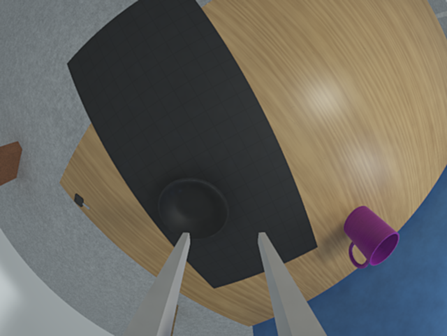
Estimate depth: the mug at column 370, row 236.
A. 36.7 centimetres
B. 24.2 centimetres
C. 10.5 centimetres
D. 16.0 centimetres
B. 24.2 centimetres
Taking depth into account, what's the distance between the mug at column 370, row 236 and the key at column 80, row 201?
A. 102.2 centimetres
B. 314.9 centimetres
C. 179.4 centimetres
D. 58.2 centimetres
D. 58.2 centimetres
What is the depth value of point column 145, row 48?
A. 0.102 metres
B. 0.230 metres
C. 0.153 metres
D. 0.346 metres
B. 0.230 metres
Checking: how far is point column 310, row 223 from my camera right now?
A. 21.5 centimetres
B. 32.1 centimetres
B. 32.1 centimetres
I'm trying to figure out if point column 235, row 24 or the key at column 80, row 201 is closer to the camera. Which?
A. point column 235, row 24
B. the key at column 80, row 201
A. point column 235, row 24
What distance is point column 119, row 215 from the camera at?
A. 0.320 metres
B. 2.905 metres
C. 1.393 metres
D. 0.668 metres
A. 0.320 metres
